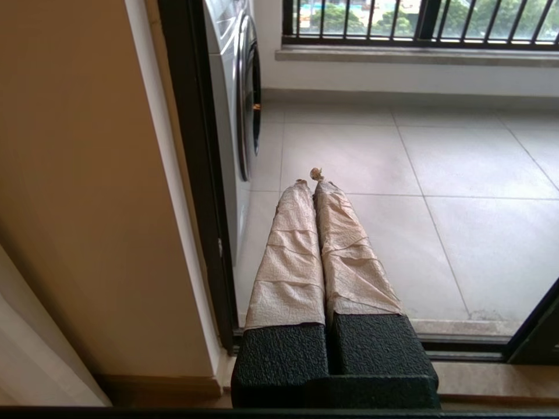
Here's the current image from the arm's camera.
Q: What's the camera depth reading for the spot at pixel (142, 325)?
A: 0.69 metres
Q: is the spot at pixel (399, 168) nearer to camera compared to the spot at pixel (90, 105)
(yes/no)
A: no
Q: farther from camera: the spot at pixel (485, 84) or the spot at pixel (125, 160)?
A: the spot at pixel (485, 84)
